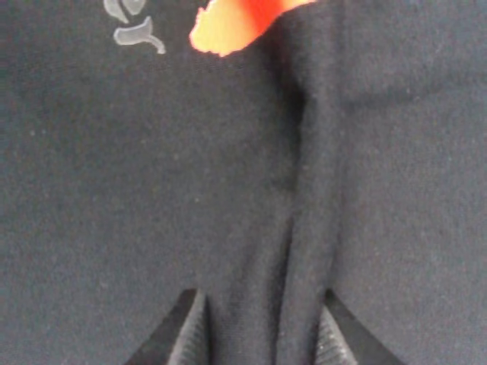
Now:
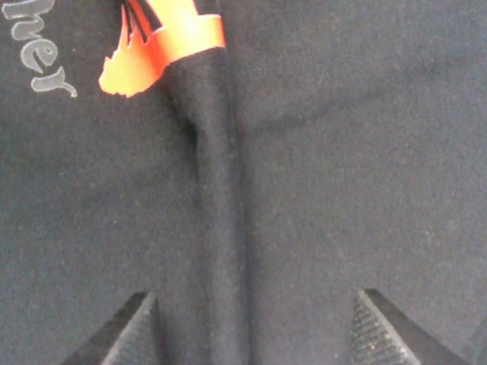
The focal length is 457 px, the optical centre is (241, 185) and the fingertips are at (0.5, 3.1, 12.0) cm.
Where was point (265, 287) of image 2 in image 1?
[339, 286]
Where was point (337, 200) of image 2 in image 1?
[438, 194]
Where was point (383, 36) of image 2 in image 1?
out of view
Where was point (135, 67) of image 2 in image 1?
[233, 20]
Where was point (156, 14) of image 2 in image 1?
out of view
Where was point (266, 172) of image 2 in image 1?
[356, 155]
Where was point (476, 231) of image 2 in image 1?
out of view
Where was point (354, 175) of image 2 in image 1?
[463, 166]
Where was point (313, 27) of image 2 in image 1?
out of view
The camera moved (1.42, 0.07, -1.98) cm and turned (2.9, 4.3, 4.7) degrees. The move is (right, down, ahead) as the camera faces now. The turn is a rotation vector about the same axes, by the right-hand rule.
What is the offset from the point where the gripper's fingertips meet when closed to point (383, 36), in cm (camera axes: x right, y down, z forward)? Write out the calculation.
In image 1: out of view, so can't triangulate
Depth by eye: about 13.1 cm
Right of the camera = (x - centre x) * depth / focal length = (383 - 241) * 13.1 / 457 = 4.1 cm
Down from the camera = (y - centre y) * depth / focal length = (36 - 185) * 13.1 / 457 = -4.3 cm
From the fingertips = (right, down, depth) - fingertips = (4.1, -4.3, 13.1) - (0.5, 3.1, 12.0) = (3.6, -7.4, 1.1) cm
Between the fingers? no
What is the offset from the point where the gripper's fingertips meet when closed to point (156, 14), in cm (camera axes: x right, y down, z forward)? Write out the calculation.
In image 1: out of view, so can't triangulate
Depth by eye: about 11.3 cm
Right of the camera = (x - centre x) * depth / focal length = (156 - 241) * 11.3 / 457 = -2.1 cm
Down from the camera = (y - centre y) * depth / focal length = (14 - 185) * 11.3 / 457 = -4.2 cm
From the fingertips = (right, down, depth) - fingertips = (-2.1, -4.2, 11.3) - (0.5, 3.1, 12.0) = (-2.6, -7.3, -0.7) cm
Between the fingers? no
